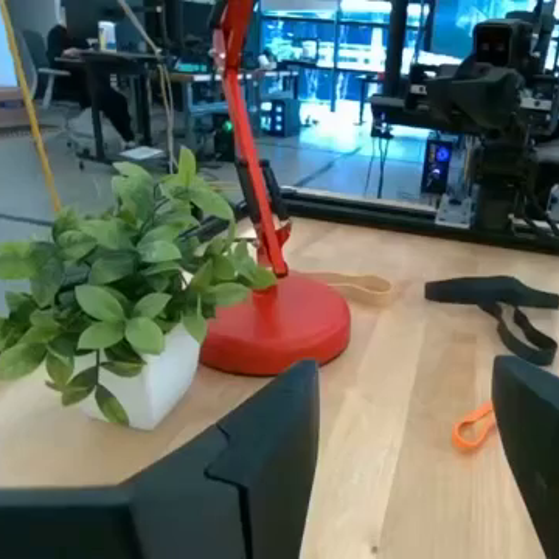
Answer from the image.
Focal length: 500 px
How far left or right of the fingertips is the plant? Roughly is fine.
left 14 cm
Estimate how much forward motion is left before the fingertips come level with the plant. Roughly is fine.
14 cm
